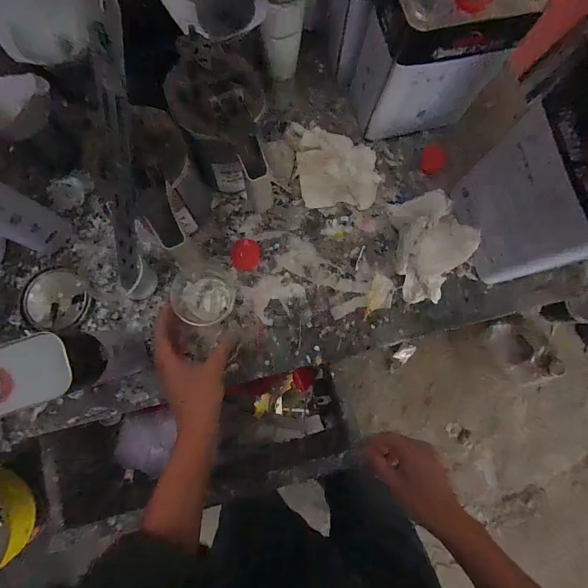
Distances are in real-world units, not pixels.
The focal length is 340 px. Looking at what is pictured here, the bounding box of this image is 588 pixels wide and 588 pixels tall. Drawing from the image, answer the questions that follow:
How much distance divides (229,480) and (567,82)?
0.638 metres

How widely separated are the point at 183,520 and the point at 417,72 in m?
0.552

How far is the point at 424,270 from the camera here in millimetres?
462

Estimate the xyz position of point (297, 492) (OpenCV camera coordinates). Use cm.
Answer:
(0.6, 29.4, 50.6)

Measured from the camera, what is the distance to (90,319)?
47.6cm

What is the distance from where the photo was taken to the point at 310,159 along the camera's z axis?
0.498 metres

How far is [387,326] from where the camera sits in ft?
1.636

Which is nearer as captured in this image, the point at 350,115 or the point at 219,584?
the point at 219,584

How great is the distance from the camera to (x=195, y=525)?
339mm

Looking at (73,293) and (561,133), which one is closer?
(561,133)

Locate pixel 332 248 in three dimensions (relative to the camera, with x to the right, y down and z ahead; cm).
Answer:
(5.7, -6.8, 50.4)

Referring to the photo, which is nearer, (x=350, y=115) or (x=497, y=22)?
(x=497, y=22)

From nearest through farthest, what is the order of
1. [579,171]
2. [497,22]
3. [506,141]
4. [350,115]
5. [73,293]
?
[579,171] → [497,22] → [506,141] → [73,293] → [350,115]

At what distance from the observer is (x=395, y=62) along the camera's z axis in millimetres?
398

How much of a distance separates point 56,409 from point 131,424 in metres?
0.173

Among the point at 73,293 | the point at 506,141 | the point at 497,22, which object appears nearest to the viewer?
the point at 497,22

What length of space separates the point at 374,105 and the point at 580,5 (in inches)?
22.21

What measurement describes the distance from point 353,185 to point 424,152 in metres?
0.137

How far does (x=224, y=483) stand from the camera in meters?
0.527

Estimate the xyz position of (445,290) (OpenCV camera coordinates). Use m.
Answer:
(0.226, -0.005, 0.508)

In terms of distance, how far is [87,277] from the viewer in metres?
0.488

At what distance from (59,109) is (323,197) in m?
0.380

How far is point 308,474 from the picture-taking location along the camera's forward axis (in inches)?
20.32
